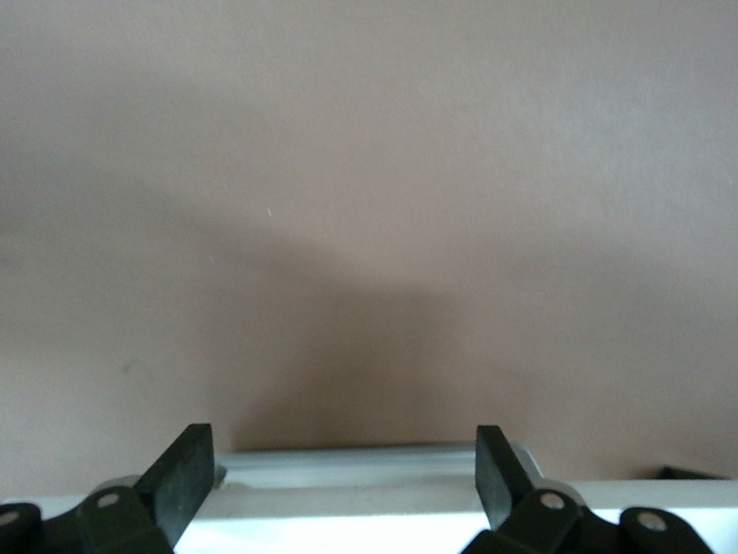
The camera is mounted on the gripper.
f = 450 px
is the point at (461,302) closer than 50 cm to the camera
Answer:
Yep
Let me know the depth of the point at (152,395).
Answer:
38.6 cm
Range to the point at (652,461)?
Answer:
40.9 cm
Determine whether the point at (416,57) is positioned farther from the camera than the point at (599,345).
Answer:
Nope
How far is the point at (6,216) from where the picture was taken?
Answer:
33.2 cm
